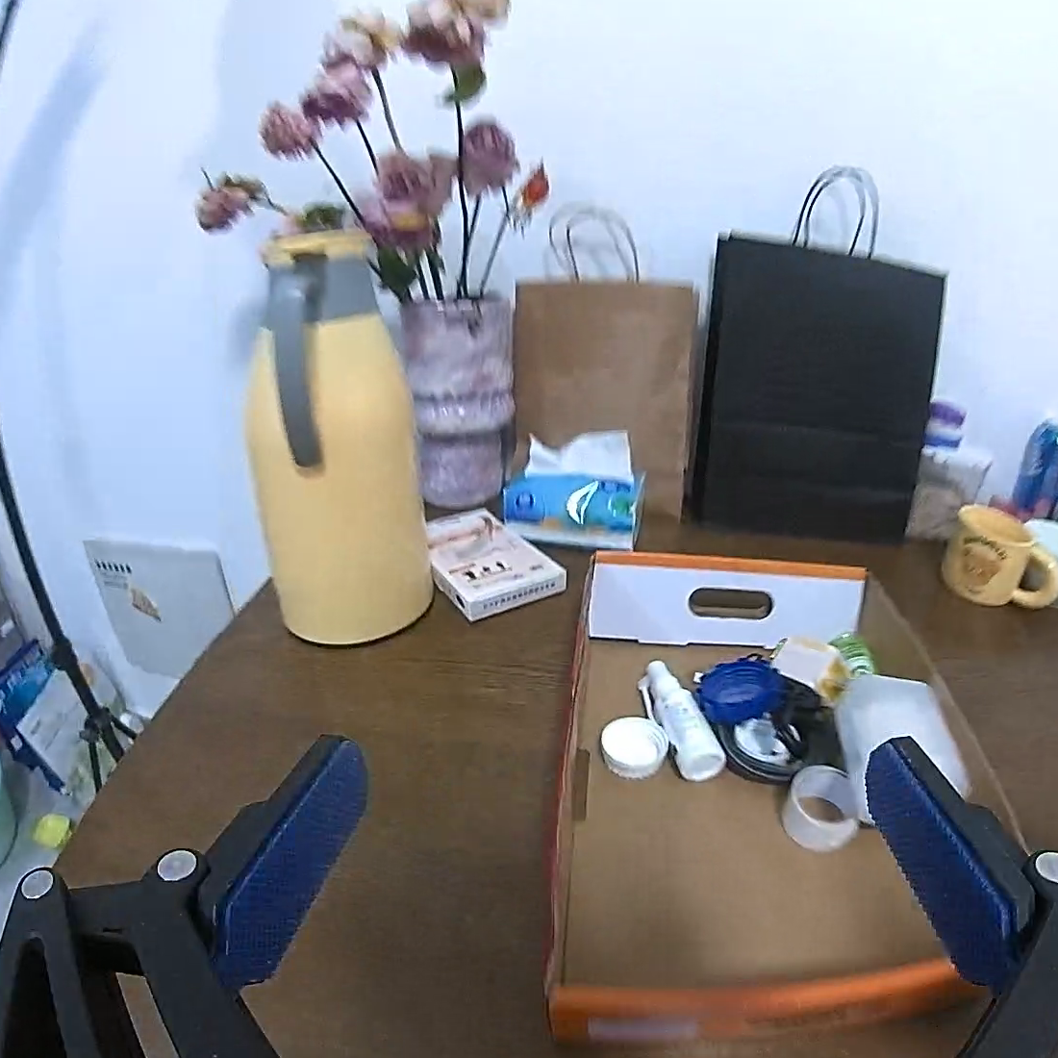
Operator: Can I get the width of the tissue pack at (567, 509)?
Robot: about 7.3 cm
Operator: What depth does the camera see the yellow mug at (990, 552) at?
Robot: about 52.1 cm
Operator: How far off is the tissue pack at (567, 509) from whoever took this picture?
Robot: about 57.9 cm
